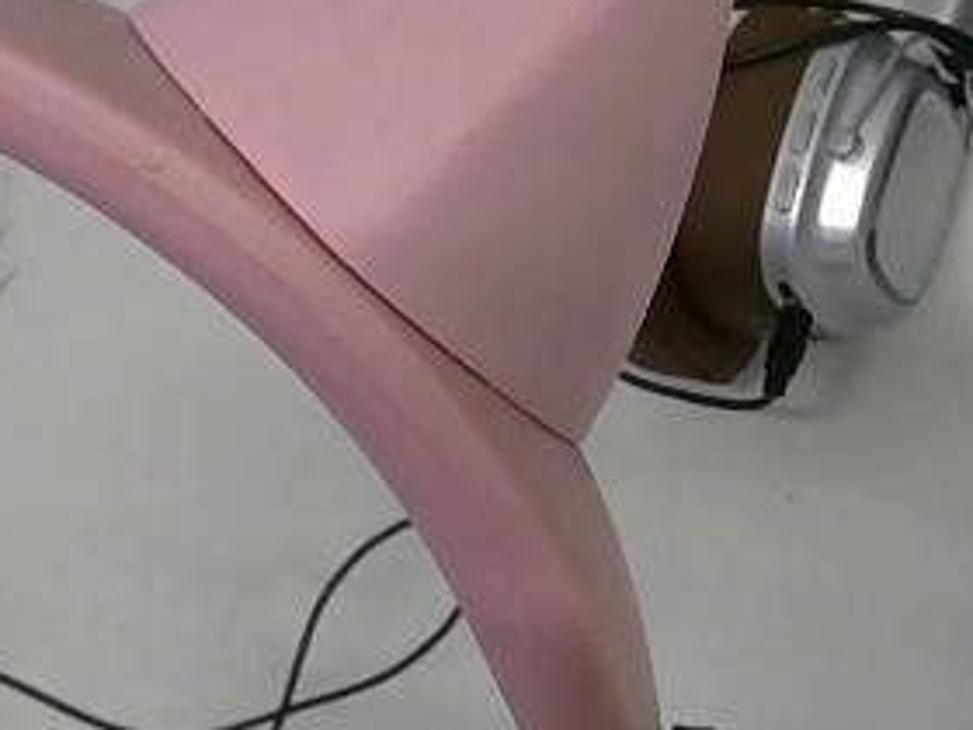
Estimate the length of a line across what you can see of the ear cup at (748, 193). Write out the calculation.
Physical size ≈ 8.9 cm
Endpoints: (692, 375), (806, 7)
Size in pixels = √((806 - 692)² + (375 - 7)²) = 385 px
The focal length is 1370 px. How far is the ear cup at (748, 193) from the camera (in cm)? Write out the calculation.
Depth = focal length · physical size / size in pixels = 1370 · 8.9 / 385 = 31.7 cm
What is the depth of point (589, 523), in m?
0.117
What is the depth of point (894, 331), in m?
0.358
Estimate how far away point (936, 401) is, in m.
0.353
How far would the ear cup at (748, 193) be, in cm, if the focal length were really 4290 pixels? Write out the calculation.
Depth = focal length · physical size / size in pixels = 4290 · 8.9 / 385 = 99.2 cm
